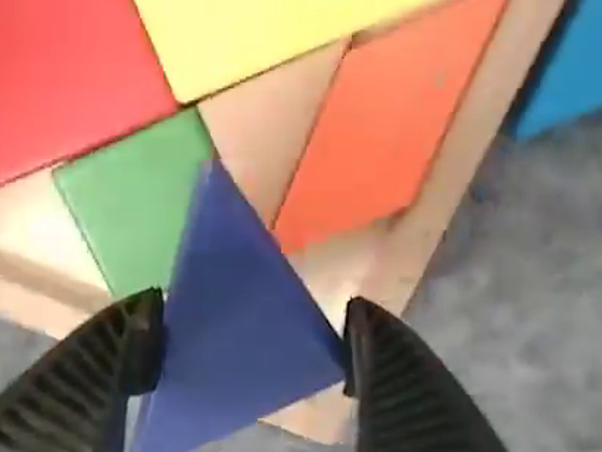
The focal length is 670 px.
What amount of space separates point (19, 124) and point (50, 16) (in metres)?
0.02

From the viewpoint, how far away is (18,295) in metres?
0.15

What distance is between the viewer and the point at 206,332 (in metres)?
0.12

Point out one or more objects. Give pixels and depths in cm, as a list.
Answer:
- green square (130, 192): 14.0 cm
- dark blue triangle (225, 337): 11.7 cm

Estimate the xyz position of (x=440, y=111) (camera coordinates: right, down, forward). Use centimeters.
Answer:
(2.8, -2.3, 13.8)

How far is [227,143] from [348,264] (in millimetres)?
40

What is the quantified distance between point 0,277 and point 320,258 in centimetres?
7.3

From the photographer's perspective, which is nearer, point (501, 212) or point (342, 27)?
point (342, 27)

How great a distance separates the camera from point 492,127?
141 millimetres

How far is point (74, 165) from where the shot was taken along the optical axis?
139mm

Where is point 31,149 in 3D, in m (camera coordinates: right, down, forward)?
(-0.058, -0.017, 0.139)

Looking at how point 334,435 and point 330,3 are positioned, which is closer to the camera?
point 330,3

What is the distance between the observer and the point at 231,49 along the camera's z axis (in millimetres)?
134

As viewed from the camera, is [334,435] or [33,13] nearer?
[33,13]

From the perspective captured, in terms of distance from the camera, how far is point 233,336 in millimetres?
117

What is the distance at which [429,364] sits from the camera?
107mm

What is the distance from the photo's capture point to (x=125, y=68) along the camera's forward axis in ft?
0.44

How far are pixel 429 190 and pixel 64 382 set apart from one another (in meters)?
0.08
